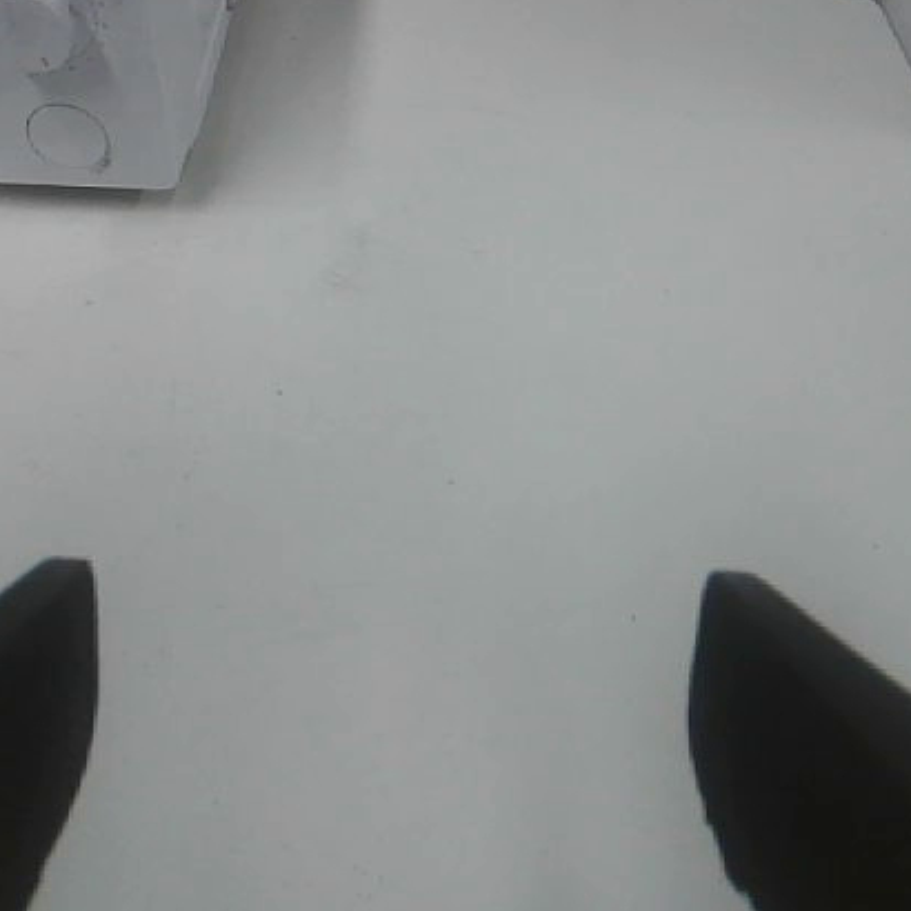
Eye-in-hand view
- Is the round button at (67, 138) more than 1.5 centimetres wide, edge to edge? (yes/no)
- Yes
